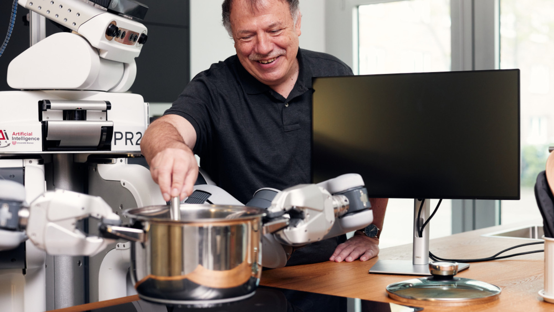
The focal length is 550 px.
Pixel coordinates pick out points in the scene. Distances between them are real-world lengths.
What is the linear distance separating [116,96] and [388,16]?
2742 mm

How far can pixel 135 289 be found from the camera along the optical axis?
728mm

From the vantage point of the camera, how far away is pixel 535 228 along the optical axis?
2.20 m

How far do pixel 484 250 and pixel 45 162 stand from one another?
1.18 meters

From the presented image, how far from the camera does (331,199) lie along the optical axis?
33.2 inches

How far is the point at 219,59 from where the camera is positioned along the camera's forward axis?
3.46 m

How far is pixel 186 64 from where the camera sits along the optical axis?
3.19 m

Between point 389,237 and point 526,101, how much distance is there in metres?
1.25

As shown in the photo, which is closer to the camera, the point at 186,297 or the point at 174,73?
the point at 186,297

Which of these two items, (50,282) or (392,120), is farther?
(50,282)

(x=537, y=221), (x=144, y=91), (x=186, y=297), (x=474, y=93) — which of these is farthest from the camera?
(x=144, y=91)

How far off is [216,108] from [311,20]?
8.47 feet

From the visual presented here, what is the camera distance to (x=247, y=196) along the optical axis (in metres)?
1.51

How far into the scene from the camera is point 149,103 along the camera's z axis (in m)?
3.04

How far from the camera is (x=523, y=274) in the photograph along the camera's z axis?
3.87ft

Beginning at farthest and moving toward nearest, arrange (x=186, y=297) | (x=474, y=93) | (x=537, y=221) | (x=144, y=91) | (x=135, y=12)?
(x=144, y=91)
(x=537, y=221)
(x=135, y=12)
(x=474, y=93)
(x=186, y=297)

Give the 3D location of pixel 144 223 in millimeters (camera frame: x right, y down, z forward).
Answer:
(-163, 83, 680)

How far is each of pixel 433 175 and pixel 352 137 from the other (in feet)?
0.64

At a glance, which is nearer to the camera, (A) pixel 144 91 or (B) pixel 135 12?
(B) pixel 135 12

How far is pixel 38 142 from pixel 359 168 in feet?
2.52

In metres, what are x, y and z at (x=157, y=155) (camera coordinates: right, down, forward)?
(-0.20, 0.00, 0.93)

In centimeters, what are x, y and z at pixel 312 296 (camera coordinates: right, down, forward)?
(7, 26, 101)

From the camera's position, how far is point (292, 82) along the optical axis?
1570 millimetres
